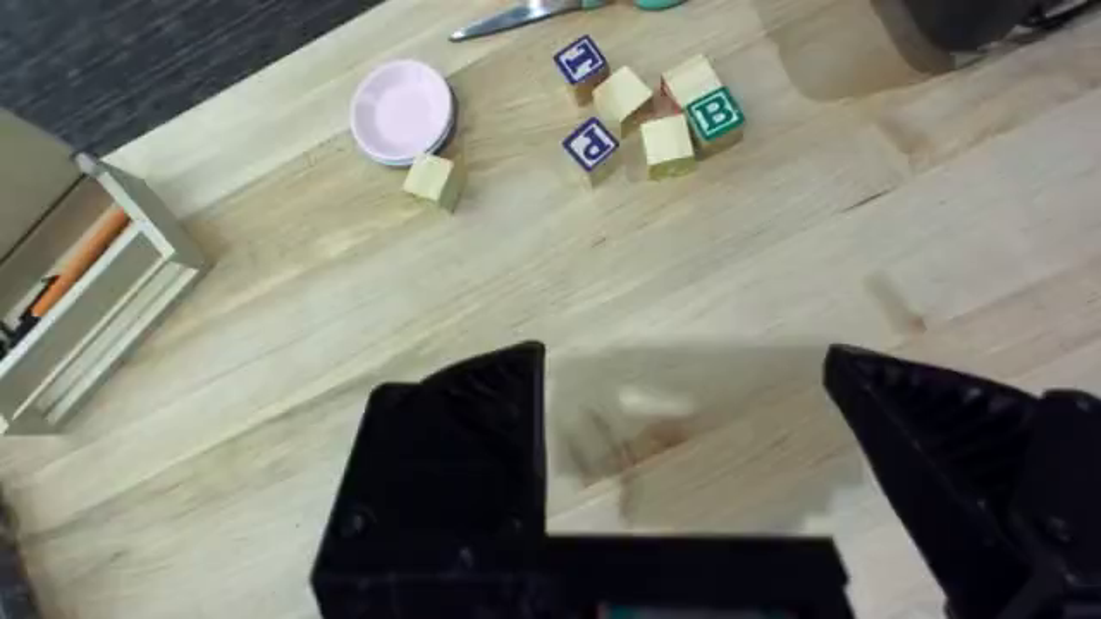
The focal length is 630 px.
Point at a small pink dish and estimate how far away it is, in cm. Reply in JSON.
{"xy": [403, 110], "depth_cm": 47.9}
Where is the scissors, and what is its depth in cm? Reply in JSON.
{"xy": [484, 26], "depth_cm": 48.2}
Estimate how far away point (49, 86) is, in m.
1.76
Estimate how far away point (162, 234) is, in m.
0.46
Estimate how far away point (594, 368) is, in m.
0.42
